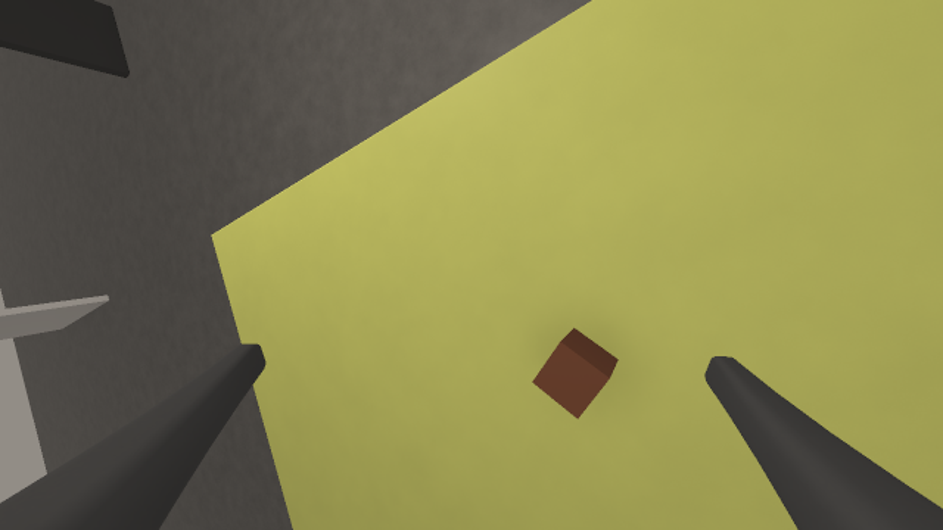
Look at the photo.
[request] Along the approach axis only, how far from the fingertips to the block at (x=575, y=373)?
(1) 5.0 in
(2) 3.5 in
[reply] 1
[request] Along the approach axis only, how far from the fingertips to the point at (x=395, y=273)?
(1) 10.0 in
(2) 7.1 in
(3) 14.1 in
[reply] 1
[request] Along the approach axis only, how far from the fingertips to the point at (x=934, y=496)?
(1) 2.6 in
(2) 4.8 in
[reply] 1
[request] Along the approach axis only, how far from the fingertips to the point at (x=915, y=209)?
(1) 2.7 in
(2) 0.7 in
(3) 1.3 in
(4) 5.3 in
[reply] 4
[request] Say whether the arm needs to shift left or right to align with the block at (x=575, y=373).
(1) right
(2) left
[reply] 1
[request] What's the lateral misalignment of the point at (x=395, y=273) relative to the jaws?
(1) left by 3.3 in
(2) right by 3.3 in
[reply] 1
